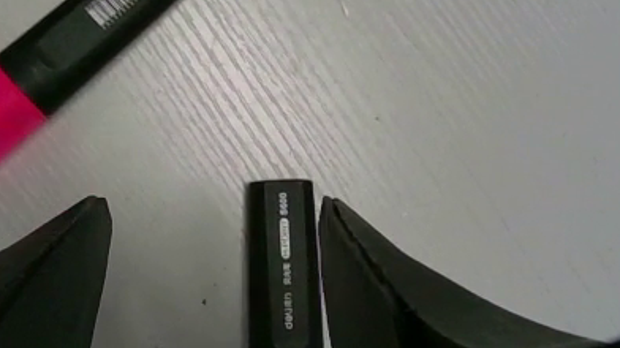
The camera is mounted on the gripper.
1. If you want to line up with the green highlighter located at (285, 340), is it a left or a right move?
In this image, the green highlighter located at (285, 340) sits on the gripper's right.
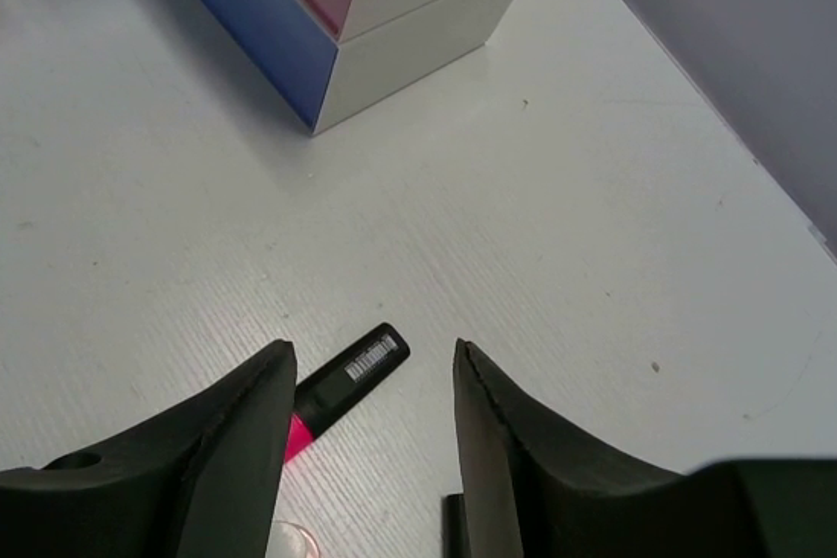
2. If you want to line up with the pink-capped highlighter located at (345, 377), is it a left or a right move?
In this image, the pink-capped highlighter located at (345, 377) sits on the gripper's left.
